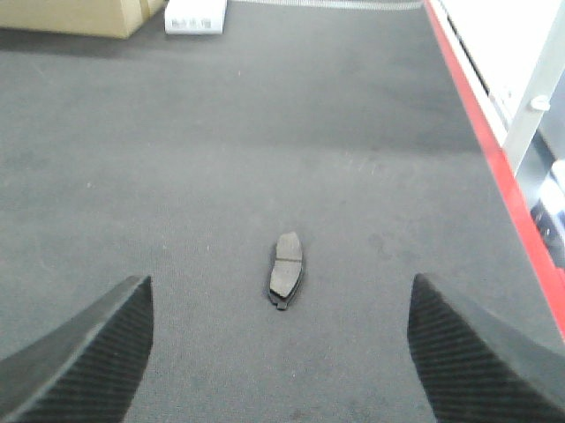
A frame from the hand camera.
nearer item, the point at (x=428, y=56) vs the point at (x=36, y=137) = the point at (x=36, y=137)
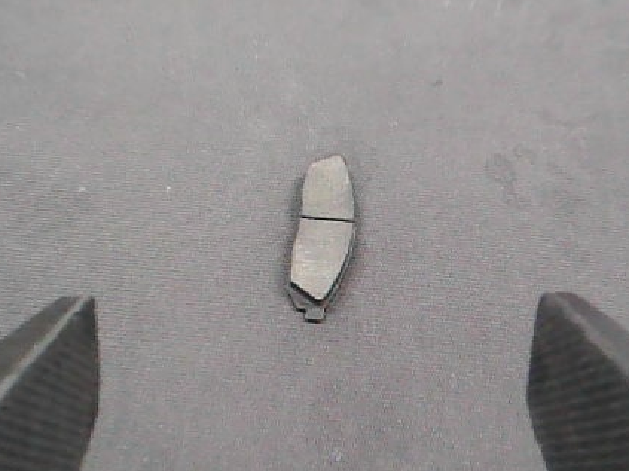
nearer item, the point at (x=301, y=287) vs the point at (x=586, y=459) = the point at (x=586, y=459)
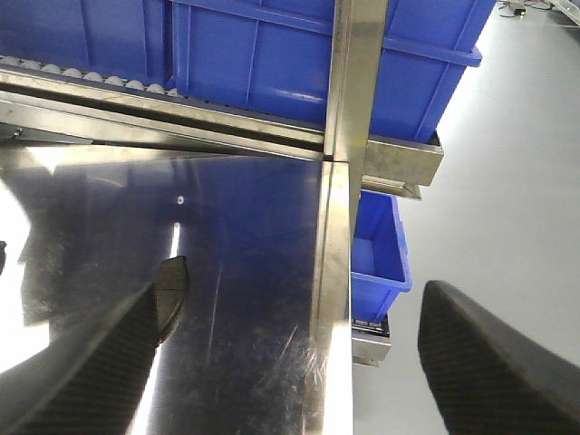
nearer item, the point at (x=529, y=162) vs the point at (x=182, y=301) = the point at (x=182, y=301)
